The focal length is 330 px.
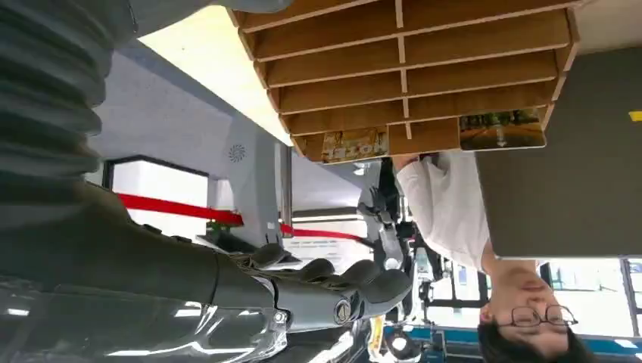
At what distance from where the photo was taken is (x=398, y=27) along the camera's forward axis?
210 mm

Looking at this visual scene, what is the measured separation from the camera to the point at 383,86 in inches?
9.97

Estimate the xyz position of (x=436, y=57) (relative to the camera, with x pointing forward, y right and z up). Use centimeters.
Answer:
(22.3, 7.9, 8.7)

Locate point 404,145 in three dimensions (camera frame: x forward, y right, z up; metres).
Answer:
(0.293, 0.074, 0.035)

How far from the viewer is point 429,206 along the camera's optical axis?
0.973 meters

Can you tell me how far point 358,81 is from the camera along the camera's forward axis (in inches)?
10.25

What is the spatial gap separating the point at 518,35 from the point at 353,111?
0.420ft

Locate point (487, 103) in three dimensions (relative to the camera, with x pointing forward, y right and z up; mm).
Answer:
(257, 131, 63)

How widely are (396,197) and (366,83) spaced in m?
1.993

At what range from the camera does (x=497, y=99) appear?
10.09 inches

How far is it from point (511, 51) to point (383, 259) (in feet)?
6.179

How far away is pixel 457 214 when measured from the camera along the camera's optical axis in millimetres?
910

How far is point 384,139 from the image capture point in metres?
0.265

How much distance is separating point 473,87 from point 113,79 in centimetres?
248.6

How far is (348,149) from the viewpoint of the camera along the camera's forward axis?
0.270 metres

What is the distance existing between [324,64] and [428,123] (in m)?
0.113

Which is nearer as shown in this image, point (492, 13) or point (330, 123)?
point (492, 13)

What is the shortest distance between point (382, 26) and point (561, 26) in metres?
0.113

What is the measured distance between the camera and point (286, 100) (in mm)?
272
